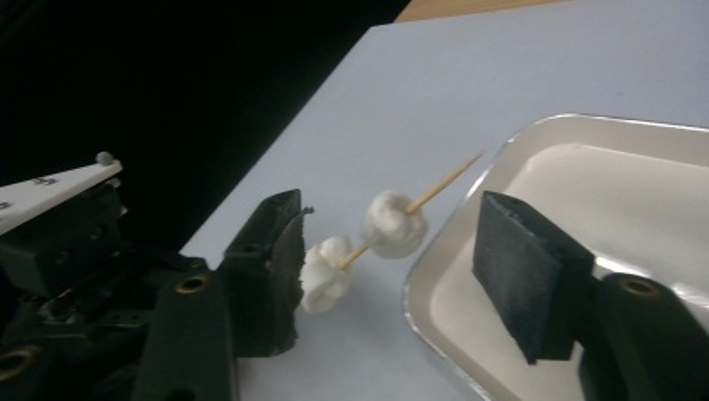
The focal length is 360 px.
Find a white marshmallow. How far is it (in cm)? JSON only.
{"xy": [395, 229], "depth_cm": 10.7}
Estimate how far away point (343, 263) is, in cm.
12.9
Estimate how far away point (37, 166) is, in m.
0.839
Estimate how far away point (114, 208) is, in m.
0.188
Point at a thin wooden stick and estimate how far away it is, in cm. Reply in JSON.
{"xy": [345, 263], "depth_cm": 12.9}
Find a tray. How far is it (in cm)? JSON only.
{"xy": [609, 172], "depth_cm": 18.9}
